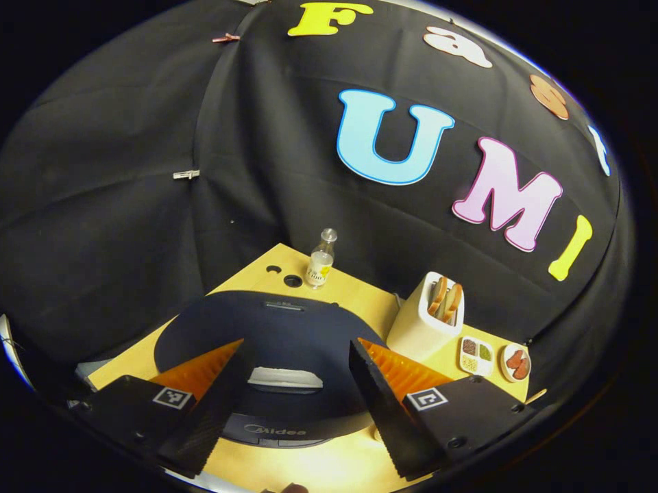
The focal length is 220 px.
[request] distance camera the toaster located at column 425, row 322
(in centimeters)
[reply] 39.2 cm.
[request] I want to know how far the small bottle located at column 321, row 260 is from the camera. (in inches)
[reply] 22.5 in.
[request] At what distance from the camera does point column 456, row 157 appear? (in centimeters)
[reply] 48.6 cm.
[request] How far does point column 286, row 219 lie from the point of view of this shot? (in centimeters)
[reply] 73.4 cm.
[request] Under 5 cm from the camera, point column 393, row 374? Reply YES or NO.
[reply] NO.
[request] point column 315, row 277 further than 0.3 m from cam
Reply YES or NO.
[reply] YES.
